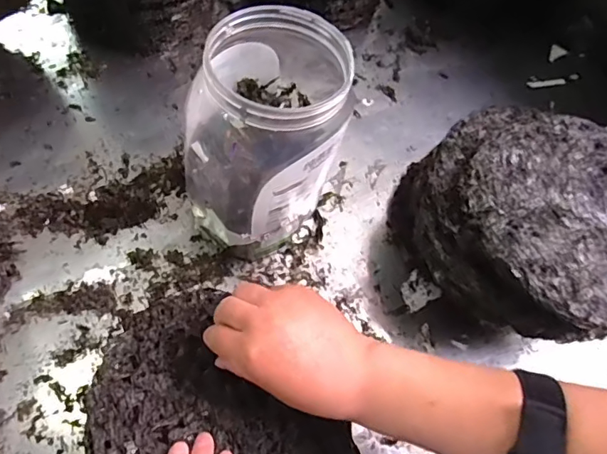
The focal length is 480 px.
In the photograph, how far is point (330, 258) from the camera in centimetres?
51.3

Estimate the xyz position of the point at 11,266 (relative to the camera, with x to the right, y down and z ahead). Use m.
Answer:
(-0.282, 0.038, 0.438)

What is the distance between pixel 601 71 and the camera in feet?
2.285

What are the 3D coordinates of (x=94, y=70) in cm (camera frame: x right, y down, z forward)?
(-26.6, -20.0, 57.8)

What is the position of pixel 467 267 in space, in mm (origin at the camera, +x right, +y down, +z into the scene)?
(137, 34, 438)

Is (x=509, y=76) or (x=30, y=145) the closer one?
(x=30, y=145)

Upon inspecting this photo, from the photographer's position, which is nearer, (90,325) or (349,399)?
(349,399)

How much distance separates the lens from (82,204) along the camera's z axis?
483 millimetres

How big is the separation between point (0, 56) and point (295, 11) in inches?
17.19

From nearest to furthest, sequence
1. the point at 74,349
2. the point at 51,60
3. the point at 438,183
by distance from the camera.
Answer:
the point at 74,349, the point at 438,183, the point at 51,60

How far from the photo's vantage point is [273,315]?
0.337 meters

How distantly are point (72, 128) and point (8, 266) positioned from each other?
0.182 m

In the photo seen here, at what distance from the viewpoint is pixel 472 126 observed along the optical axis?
496 millimetres

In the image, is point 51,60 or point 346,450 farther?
point 51,60

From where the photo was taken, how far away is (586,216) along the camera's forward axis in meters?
0.440

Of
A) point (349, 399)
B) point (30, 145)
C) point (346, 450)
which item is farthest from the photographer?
point (30, 145)

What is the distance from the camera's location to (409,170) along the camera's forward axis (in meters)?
0.570

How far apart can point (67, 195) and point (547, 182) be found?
1.523 ft

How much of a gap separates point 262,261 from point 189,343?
13.3 centimetres

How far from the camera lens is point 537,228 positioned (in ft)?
1.402

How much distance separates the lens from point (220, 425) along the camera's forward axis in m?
0.374

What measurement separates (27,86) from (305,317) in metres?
0.461

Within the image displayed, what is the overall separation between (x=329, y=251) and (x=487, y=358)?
0.178m
